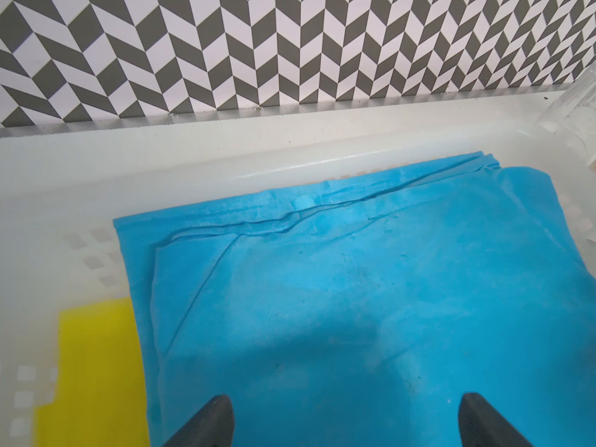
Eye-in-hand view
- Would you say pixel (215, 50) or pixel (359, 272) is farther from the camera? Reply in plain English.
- Of the two, pixel (215, 50) and pixel (359, 272), the farther is pixel (215, 50).
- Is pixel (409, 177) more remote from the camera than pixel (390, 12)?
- No
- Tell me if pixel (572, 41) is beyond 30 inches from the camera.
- No
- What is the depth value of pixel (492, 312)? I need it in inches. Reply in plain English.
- The distance from the camera to pixel (492, 312) is 5.7 inches.
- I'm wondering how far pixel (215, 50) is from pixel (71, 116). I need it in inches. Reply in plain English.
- The Euclidean distance from pixel (71, 116) to pixel (215, 50) measures 6.4 inches.
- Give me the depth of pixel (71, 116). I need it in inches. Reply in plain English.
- From where the picture was taken, pixel (71, 116) is about 12.4 inches away.
